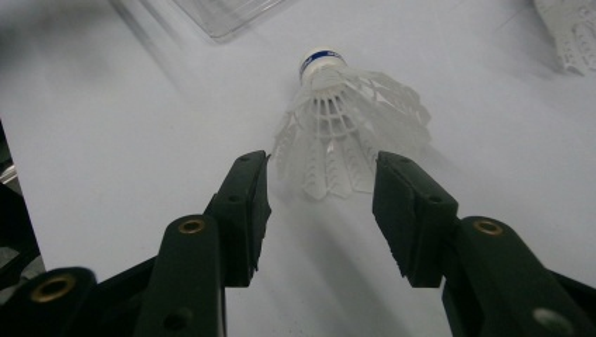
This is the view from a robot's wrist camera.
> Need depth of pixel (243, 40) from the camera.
Roughly 21.0 centimetres from the viewpoint.
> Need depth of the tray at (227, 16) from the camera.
Roughly 22.4 centimetres from the viewpoint.
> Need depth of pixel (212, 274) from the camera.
Roughly 5.6 centimetres from the viewpoint.
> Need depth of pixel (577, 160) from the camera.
Roughly 13.6 centimetres from the viewpoint.
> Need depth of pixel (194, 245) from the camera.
Roughly 6.4 centimetres from the viewpoint.
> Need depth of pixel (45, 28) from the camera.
Roughly 25.4 centimetres from the viewpoint.
